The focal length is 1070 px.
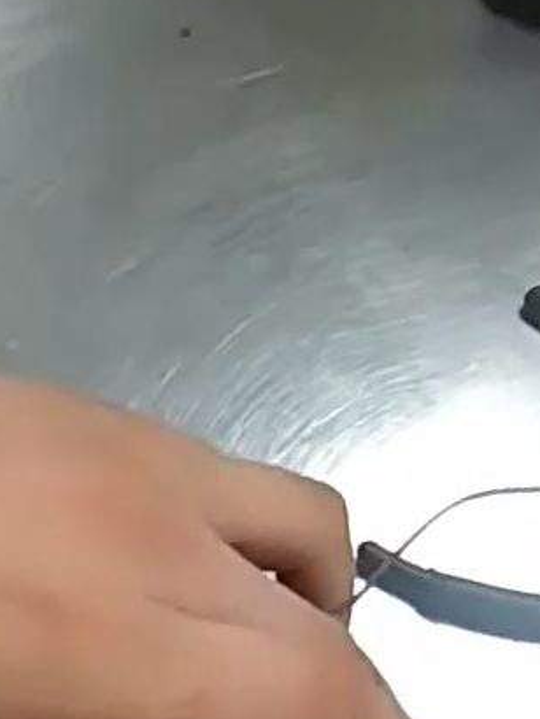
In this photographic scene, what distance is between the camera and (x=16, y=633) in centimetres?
17.7

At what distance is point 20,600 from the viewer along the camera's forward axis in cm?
17.9

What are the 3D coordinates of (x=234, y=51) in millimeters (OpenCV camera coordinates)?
(-13, -116, 430)

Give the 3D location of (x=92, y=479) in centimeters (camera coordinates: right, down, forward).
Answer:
(-3.3, 2.2, 19.7)

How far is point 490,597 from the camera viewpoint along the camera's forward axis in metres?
0.271

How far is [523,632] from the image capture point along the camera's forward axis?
10.83 inches

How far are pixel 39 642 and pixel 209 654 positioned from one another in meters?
0.030

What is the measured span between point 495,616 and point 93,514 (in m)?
0.130

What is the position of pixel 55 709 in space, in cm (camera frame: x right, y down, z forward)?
(-3.7, 5.9, 17.7)

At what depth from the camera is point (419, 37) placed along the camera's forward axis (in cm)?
42.2

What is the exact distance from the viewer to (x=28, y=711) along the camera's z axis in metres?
0.177

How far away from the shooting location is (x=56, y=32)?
1.305ft

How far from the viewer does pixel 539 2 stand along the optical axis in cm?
38.9

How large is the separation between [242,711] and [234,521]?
0.040 m

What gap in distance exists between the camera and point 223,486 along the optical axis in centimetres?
21.3
